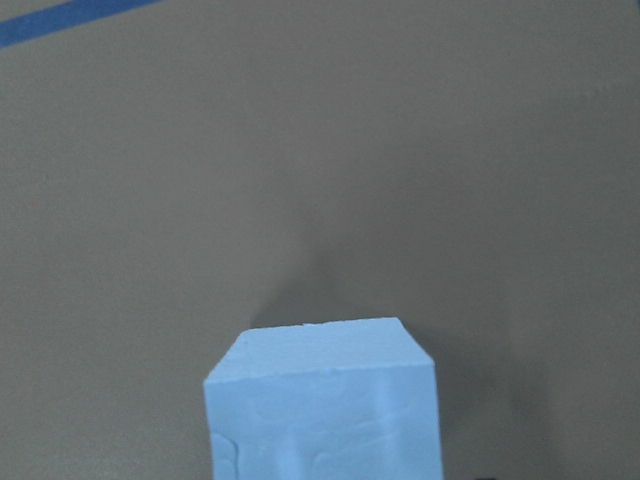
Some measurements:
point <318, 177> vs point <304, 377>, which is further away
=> Point <318, 177>.
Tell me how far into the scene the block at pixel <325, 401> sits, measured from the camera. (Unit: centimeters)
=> 12.0 cm.
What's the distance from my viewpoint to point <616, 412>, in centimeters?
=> 17.7 cm.
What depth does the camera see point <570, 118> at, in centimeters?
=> 17.4 cm.
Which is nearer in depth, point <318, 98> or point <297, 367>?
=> Point <297, 367>.
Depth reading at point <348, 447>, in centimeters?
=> 12.0 cm.
